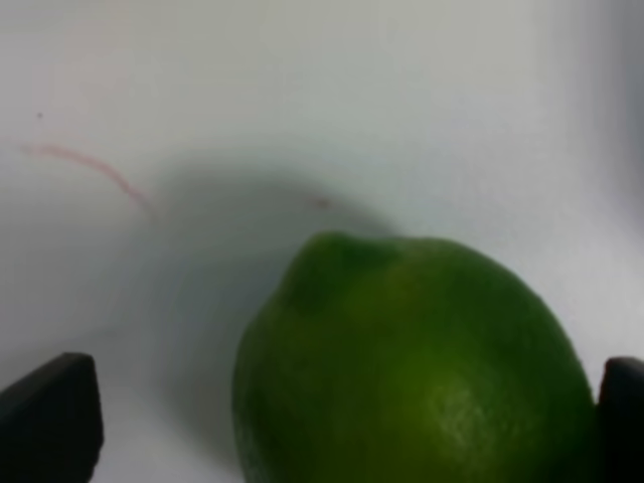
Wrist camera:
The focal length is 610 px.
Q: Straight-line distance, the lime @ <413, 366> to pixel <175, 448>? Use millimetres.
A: Approximately 79mm.
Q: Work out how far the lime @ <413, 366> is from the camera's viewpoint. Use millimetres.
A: Approximately 90mm.
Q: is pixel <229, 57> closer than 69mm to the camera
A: No.
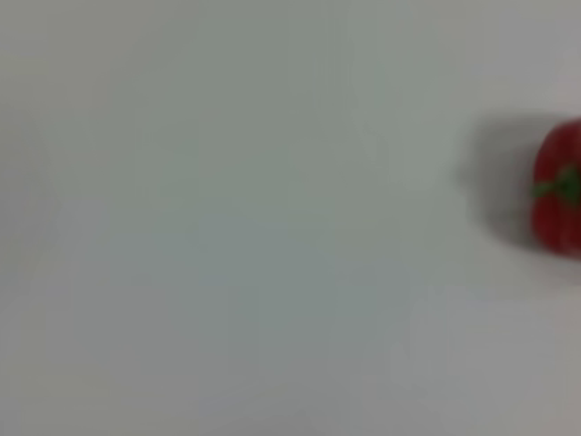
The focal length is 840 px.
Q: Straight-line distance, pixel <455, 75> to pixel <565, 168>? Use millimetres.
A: Approximately 86mm.
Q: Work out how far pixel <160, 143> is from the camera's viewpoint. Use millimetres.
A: Approximately 463mm.
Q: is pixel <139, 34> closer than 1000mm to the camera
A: Yes.
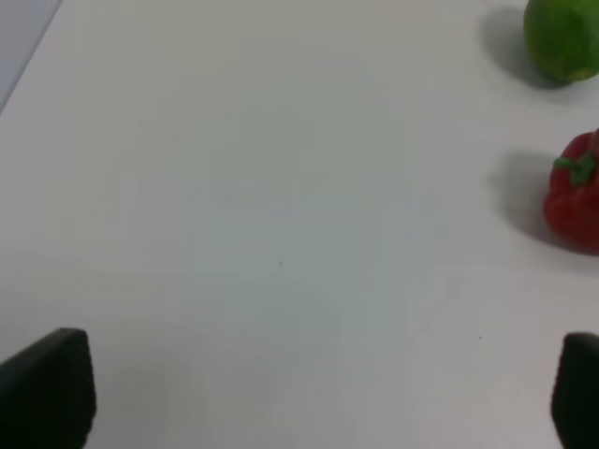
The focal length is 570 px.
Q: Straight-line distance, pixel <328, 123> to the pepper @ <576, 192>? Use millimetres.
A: Approximately 187mm.
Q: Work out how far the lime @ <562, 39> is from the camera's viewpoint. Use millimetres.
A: Approximately 426mm.
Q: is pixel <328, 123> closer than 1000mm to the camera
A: Yes.
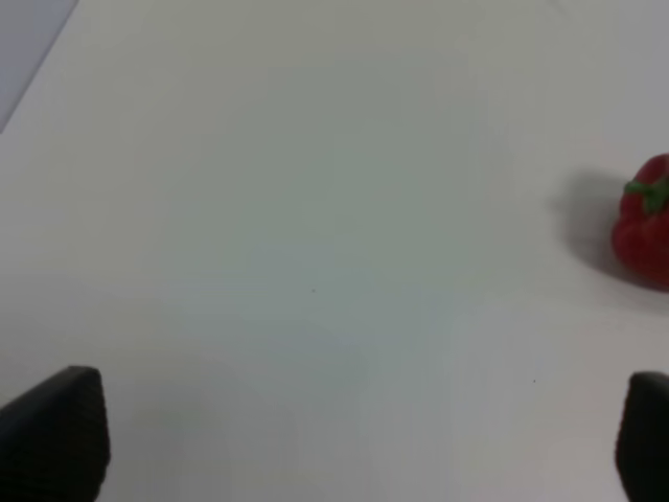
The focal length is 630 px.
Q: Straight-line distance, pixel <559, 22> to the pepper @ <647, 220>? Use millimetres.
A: Approximately 218mm.
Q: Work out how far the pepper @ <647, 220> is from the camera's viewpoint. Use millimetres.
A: Approximately 374mm.
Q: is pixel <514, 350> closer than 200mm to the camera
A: No.
